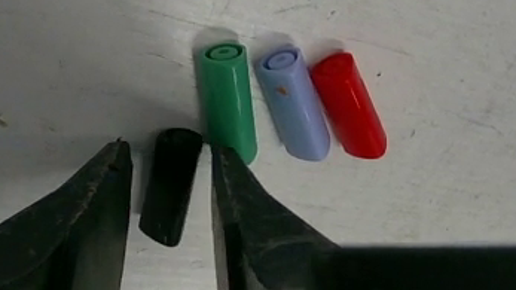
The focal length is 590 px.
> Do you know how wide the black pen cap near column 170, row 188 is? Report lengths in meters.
0.012 m
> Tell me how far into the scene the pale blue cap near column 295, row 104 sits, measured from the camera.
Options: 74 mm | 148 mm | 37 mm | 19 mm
148 mm
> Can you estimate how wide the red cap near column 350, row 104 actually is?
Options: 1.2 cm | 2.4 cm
1.2 cm
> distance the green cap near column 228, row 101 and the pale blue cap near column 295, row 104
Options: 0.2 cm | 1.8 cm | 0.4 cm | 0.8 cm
1.8 cm
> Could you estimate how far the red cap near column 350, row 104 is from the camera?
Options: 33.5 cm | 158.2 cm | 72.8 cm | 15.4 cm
15.4 cm
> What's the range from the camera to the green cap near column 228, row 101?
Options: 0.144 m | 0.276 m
0.144 m
